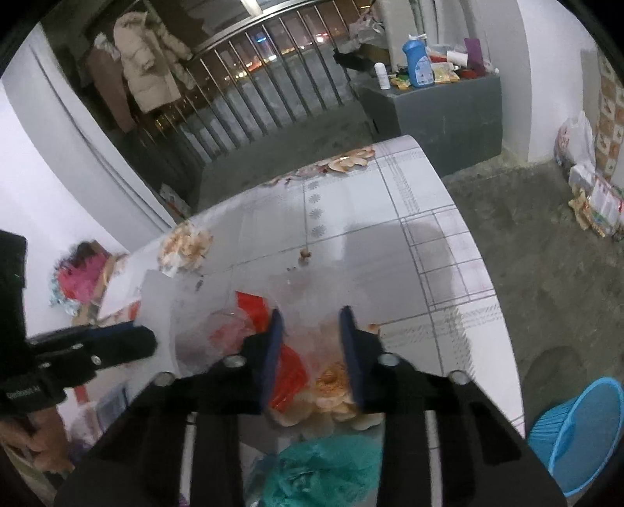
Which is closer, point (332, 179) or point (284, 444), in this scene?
point (284, 444)

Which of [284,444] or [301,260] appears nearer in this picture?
[284,444]

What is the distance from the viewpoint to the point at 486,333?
13.4 centimetres

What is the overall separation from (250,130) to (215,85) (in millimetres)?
580

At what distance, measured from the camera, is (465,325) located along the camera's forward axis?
0.14 meters

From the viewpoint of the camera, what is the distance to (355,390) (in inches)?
2.82

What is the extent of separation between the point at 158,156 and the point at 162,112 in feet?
1.40

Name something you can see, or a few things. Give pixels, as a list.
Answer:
- clear bag (234, 312)

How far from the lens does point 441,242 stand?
0.19 metres

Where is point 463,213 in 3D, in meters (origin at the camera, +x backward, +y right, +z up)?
(-0.737, 0.565, 0.162)

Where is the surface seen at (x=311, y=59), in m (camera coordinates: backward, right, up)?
(-1.536, 0.021, 1.693)

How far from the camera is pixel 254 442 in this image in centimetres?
15.0

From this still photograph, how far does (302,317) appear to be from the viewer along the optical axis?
206 millimetres

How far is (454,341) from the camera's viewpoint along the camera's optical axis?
5.61 inches

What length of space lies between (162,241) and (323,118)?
179.2 cm

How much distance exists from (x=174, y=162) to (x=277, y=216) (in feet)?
7.62

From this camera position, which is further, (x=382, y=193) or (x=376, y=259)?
(x=382, y=193)

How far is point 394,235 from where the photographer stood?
21.6cm
